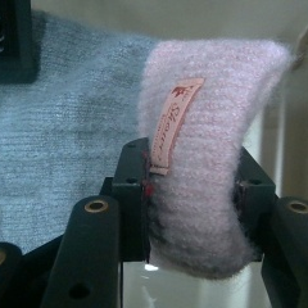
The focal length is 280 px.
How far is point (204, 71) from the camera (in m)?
0.091
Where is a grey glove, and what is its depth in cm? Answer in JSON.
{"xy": [12, 128], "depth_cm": 10.9}
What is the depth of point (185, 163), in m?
0.083
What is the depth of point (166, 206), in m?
0.084
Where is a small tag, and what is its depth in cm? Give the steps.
Pixel: (175, 126)
Endpoints: (152, 172), (190, 78)
Size in pixels = √((190 - 152)² + (172 - 78)²) = 101 px
Real size ≈ 3.3 cm
Distance from the camera = focal length × real size / size in pixels = 280 × 3.3 / 101 = 9.1 cm
